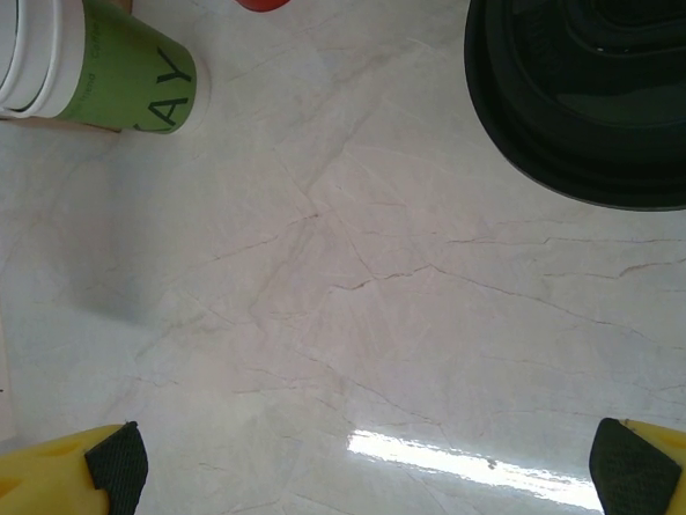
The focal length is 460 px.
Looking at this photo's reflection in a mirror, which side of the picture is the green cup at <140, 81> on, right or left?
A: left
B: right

B

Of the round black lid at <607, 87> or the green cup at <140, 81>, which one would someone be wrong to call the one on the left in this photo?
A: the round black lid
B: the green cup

A

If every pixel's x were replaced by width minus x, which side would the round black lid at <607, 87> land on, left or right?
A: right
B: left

B

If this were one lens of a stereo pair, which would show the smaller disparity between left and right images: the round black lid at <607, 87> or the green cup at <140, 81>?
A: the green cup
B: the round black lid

A

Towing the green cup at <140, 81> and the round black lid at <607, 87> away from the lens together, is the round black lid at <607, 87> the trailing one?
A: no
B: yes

B

